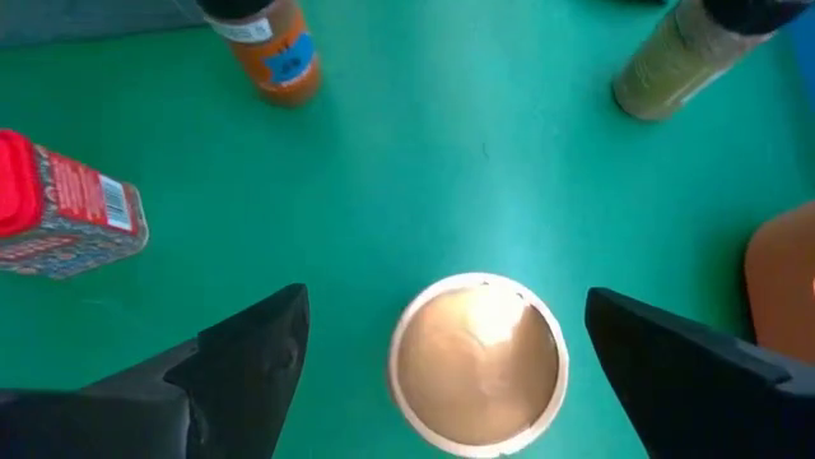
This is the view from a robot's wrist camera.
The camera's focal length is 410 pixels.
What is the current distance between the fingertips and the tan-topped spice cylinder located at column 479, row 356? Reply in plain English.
The tan-topped spice cylinder located at column 479, row 356 lies roughly 38 millimetres from the fingertips.
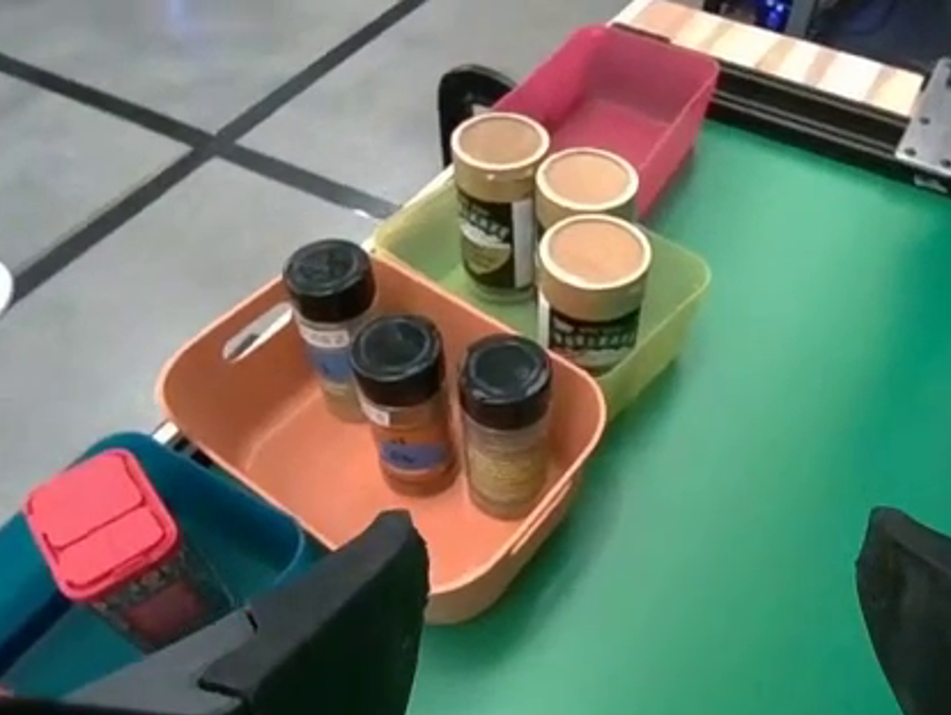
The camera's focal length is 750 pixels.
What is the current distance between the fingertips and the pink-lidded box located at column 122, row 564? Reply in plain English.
The pink-lidded box located at column 122, row 564 lies roughly 283 millimetres from the fingertips.
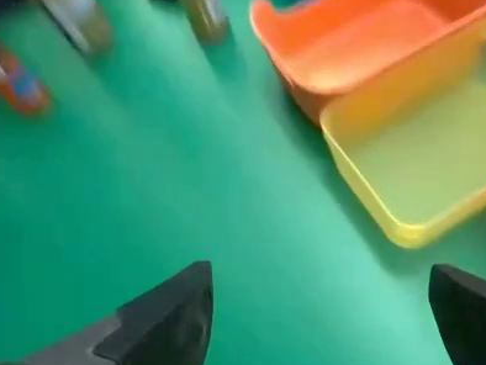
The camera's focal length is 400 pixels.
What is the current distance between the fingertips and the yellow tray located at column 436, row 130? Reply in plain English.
The yellow tray located at column 436, row 130 lies roughly 309 millimetres from the fingertips.
